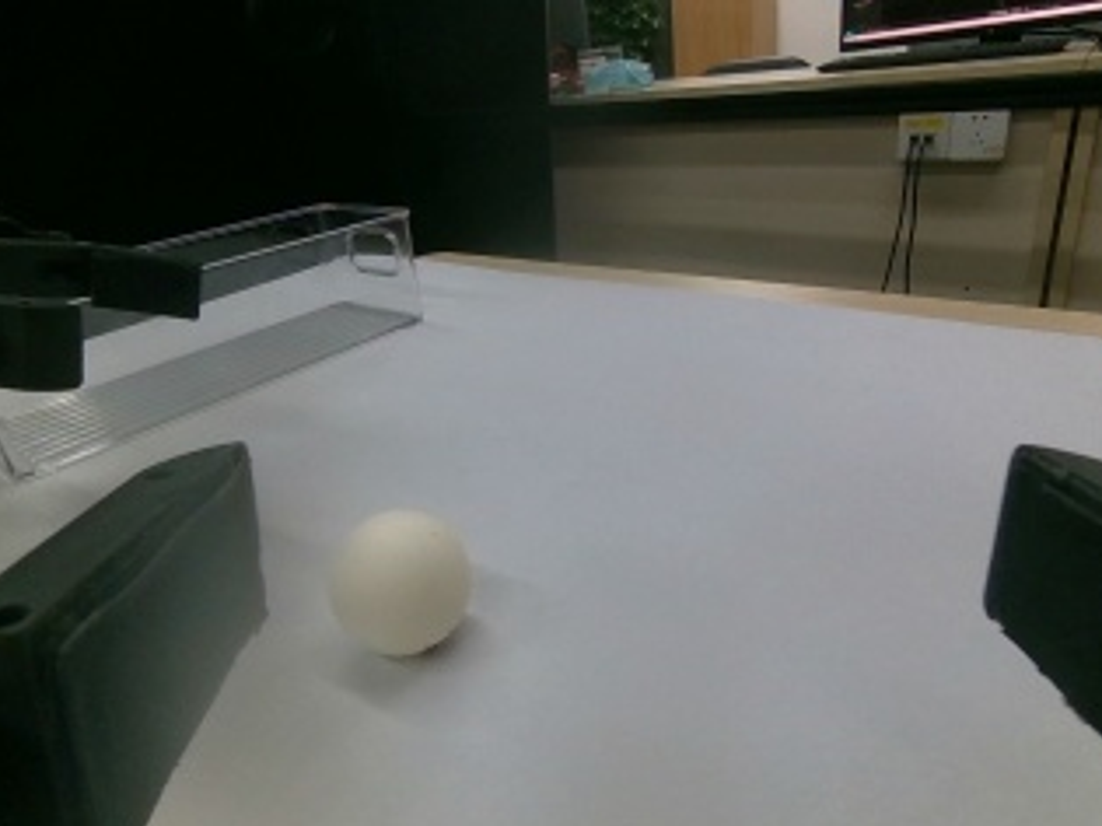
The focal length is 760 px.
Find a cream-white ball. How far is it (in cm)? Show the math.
Pixel: (400, 572)
Opposite edges: (400, 512), (400, 656)
Size in pixels = 656 − 512 = 144 px
Real size ≈ 3.8 cm
Depth = focal length × real size ÷ size in pixels = 760 × 3.8 ÷ 144 = 20.1 cm
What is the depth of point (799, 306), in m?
0.455
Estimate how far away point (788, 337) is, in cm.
41.0
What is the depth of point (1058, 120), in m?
1.254
